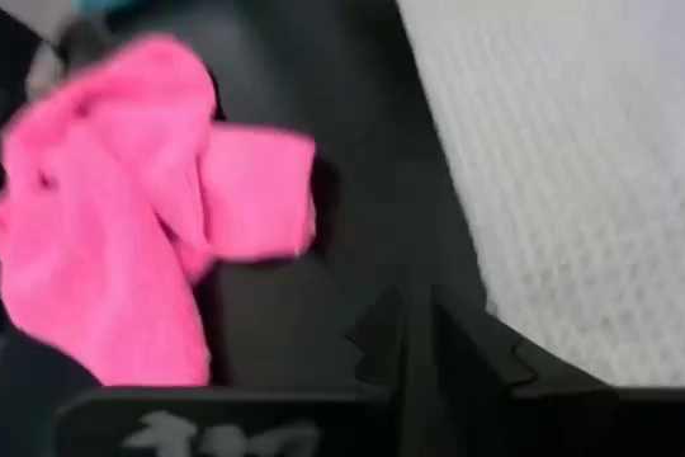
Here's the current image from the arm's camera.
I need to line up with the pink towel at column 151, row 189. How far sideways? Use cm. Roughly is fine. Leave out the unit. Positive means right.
-13
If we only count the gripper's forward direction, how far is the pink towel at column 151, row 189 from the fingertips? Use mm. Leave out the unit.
120
